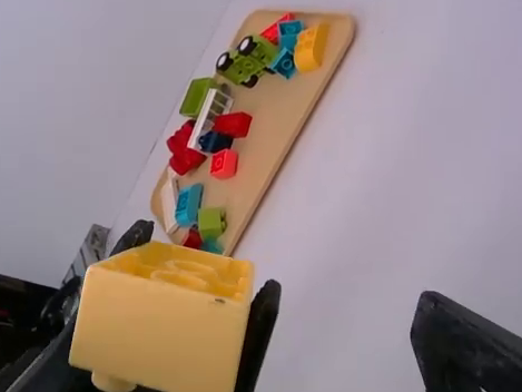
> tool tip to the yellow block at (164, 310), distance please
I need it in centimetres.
Approximately 2.0 centimetres.
